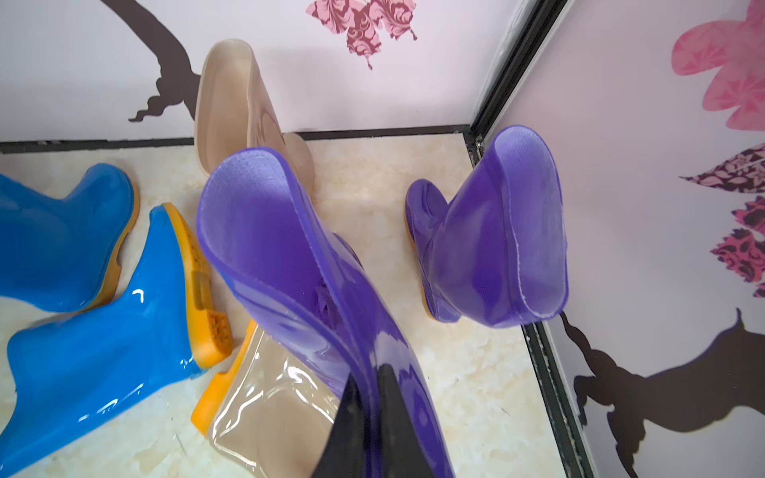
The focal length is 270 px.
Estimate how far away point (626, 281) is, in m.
0.35
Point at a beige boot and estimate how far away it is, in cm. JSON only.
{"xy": [235, 123], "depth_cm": 28.8}
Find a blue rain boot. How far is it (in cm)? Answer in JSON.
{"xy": [62, 238], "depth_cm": 36.4}
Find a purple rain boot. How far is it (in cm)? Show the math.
Position in the image: (490, 241)
Edge pixels: (475, 167), (509, 326)
Size in pixels = sqrt((509 - 475)^2 + (326 - 167)^2) = 163 px
Actual size: about 14.1 cm
Distance = focal length * actual size / size in pixels = 270 * 14.1 / 163 = 23.4 cm
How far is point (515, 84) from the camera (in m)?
0.53
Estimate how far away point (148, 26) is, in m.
0.41
